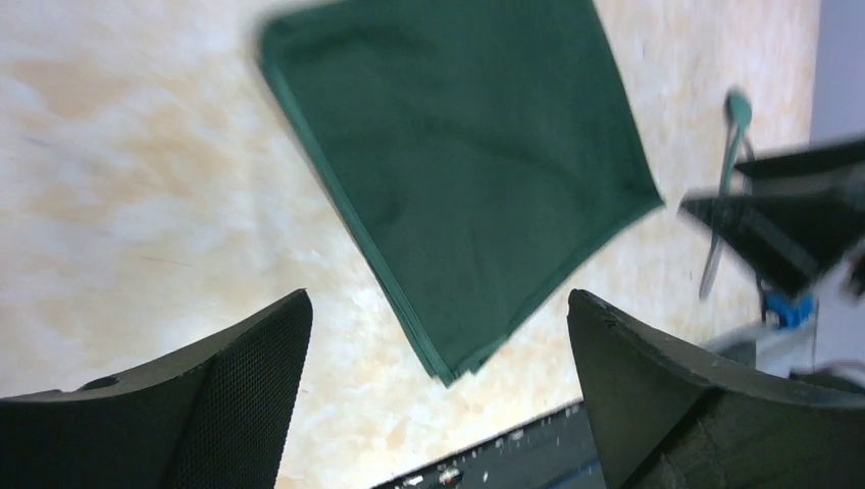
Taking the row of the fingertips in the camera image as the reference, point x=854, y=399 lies below it.
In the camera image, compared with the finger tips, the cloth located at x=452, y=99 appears higher.
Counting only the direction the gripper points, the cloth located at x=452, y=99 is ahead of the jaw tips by 0.176 m.
